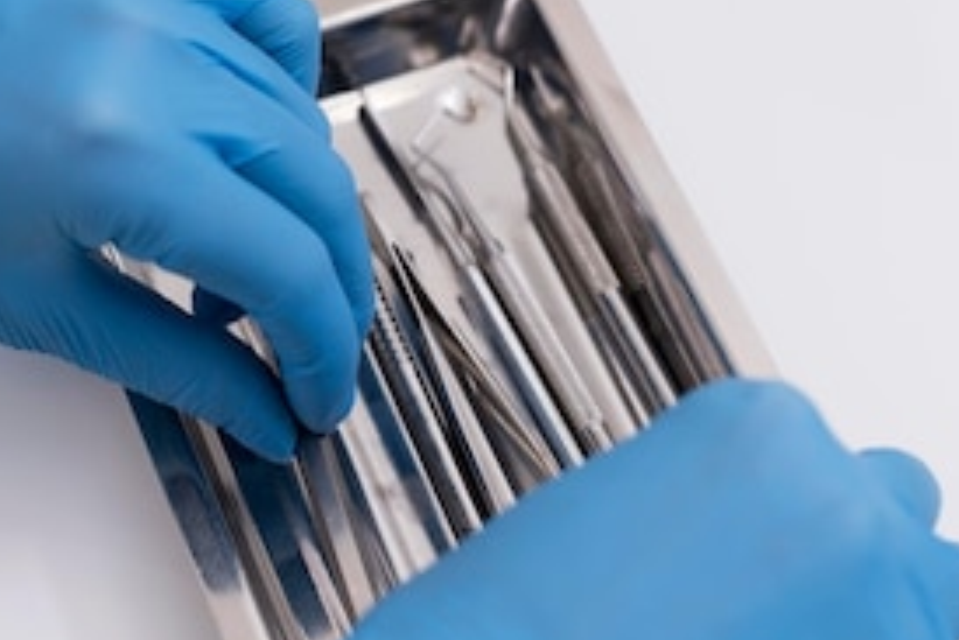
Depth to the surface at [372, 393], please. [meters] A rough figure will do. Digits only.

0.65

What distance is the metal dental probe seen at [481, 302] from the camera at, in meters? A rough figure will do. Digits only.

0.65

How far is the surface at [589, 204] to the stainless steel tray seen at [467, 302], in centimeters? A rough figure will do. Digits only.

3

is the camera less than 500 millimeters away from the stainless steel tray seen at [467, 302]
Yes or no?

no

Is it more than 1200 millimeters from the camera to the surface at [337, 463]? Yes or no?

no

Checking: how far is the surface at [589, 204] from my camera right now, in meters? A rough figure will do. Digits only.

0.66

